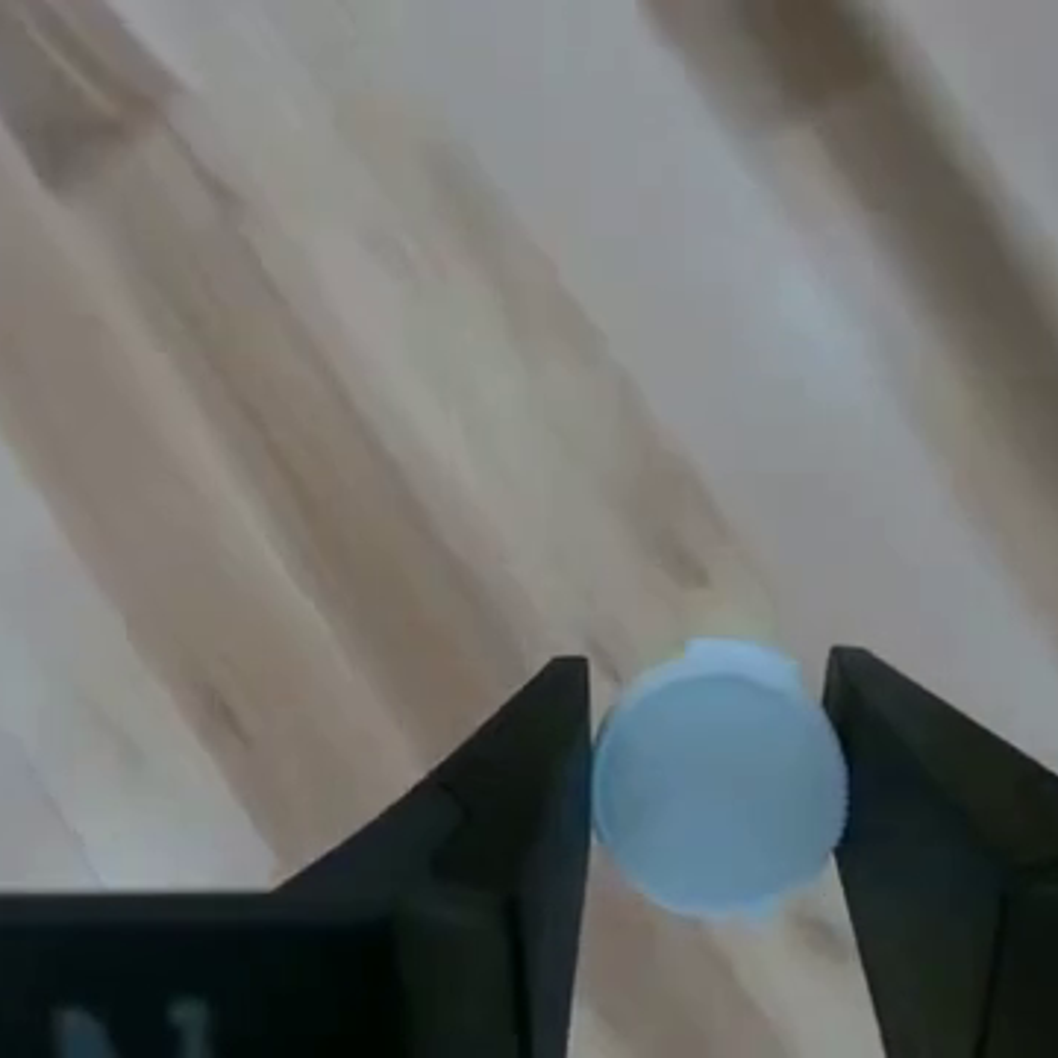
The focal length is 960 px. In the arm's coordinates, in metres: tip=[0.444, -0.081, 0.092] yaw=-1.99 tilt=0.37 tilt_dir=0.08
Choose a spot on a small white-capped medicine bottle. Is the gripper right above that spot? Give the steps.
Small white-capped medicine bottle: pixel (721, 777)
Where the gripper would land: (697, 696)
Gap right in the picture ≈ 0.004 m
Gap up in the picture ≈ -0.004 m
Picture right, in the arm's axes = (cos(yaw), sin(yaw)) = (cos(-1.99), sin(-1.99)) = (-0.407, -0.913)
Picture up, in the arm's axes = (-sin(yaw), cos(yaw)) = (0.913, -0.407)
Move = gap right × picture right + gap up × picture up = 0.004 × (-0.407, -0.913) + (-0.004) × (0.913, -0.407) = (-0.005, -0.002) m
New position = tip + move = (0.444, -0.081) + (-0.005, -0.002) = (0.439, -0.083) m
Distance to move = √((-0.005)² + (-0.002)²) = 0.005 m
Lined up (within 0.02 m)? 0.005 < 0.02, so yes
